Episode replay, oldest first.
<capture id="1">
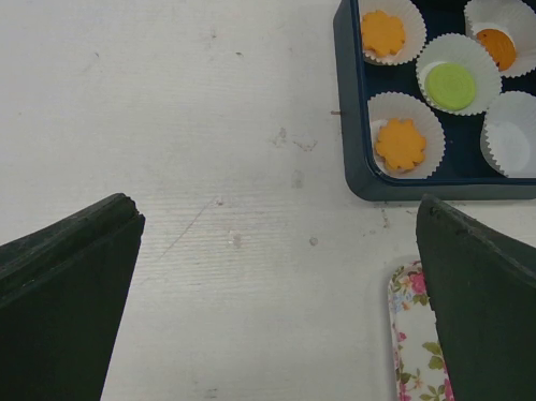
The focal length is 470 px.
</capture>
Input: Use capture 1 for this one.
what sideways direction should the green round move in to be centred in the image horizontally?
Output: Left.
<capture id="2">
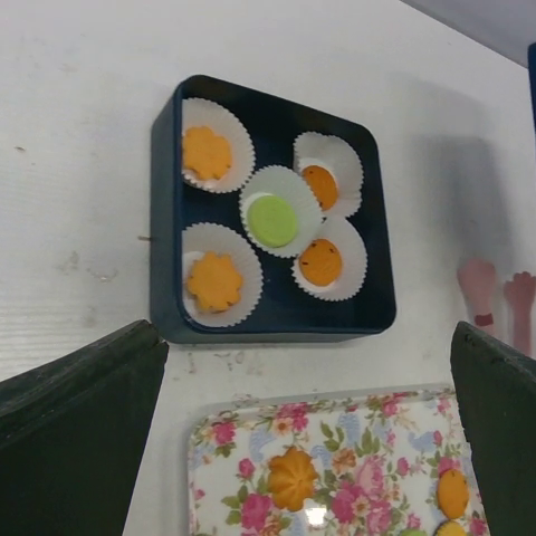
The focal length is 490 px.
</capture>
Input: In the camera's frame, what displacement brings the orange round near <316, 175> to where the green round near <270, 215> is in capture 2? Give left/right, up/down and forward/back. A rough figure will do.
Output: Left by 4cm, then down by 4cm, then back by 4cm.
